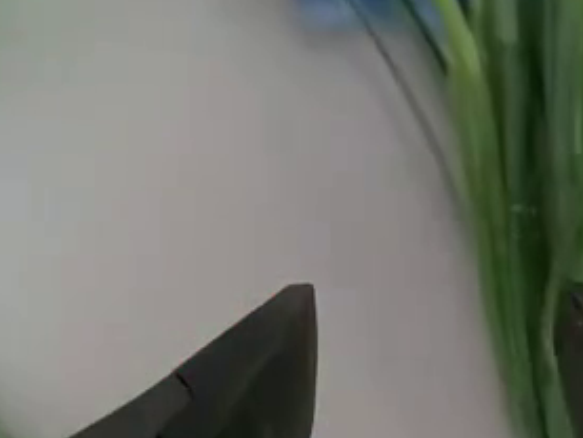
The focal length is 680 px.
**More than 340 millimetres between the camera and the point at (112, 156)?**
no

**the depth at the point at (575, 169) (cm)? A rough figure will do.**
13

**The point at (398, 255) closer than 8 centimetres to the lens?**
no

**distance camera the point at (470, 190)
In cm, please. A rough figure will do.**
14

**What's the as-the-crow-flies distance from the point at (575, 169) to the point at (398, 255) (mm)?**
42

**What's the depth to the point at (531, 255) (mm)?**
133

